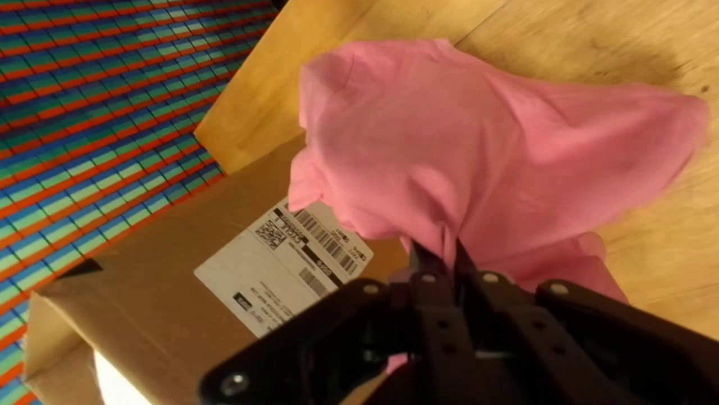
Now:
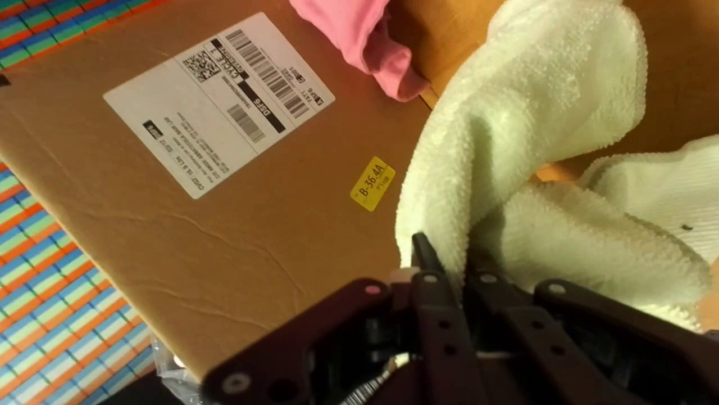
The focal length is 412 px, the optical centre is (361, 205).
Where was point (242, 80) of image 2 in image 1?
[304, 244]
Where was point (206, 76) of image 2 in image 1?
[277, 244]
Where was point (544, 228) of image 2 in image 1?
hidden
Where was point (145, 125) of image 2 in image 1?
[235, 297]
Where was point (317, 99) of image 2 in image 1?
[361, 255]
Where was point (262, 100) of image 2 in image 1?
[323, 262]
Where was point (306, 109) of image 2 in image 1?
[356, 266]
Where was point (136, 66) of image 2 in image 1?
[217, 239]
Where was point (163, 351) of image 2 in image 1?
out of view
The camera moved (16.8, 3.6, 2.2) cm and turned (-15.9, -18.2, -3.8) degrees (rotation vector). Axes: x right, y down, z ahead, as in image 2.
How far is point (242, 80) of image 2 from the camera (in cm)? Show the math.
Match in image 1: (304, 244)
Lens distortion: small
With the camera's turn undone = (304, 244) rotated by (15.9, 18.2, 3.8) degrees = (438, 128)
Parallax in x = 438 − 242 = 196 px
Pixels from centre = 438 − 361 = 77 px
Depth = (focal length × move right − pixels from centre × move ahead) / parallax = (412 × 16.8 − 77 × 2.2) / 196 = (6921.6 − 169.4) / 196 = 6752.2 / 196 = 34.4 cm
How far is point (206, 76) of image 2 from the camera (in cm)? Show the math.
Match in image 1: (277, 244)
Lens distortion: small
With the camera's turn undone = (277, 244) rotated by (15.9, 18.2, 3.8) degrees = (411, 127)
Parallax in x = 411 − 206 = 205 px
Pixels from centre = 411 − 361 = 50 px
Depth = (focal length × move right − pixels from centre × move ahead) / parallax = (412 × 16.8 − 50 × 2.2) / 205 = (6921.6 − 110) / 205 = 6811.6 / 205 = 33.2 cm
